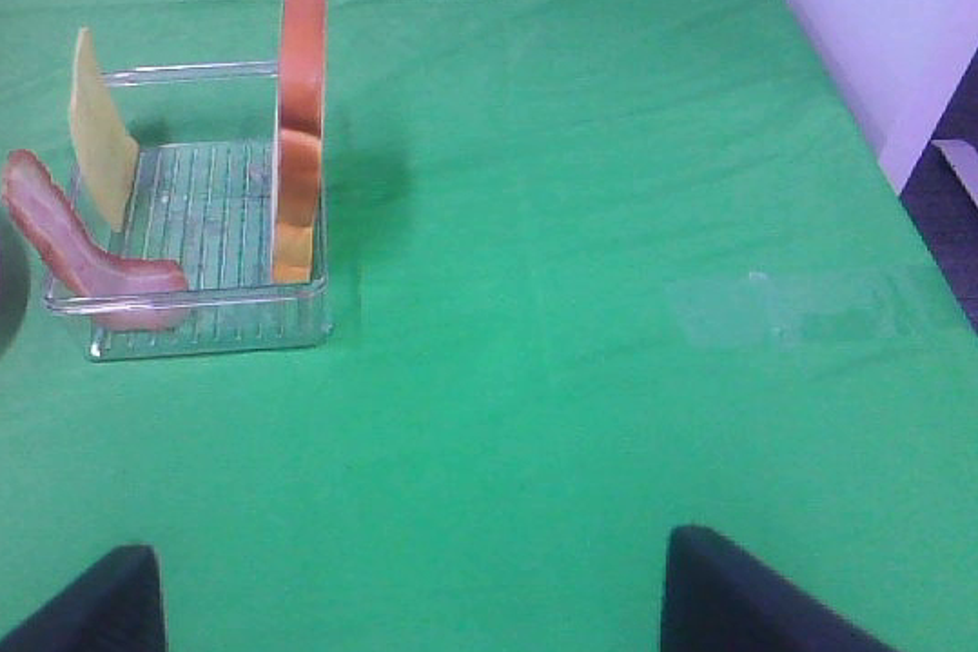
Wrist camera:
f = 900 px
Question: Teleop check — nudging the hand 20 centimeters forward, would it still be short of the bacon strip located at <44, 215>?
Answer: Yes

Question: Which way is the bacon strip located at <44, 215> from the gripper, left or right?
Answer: Left

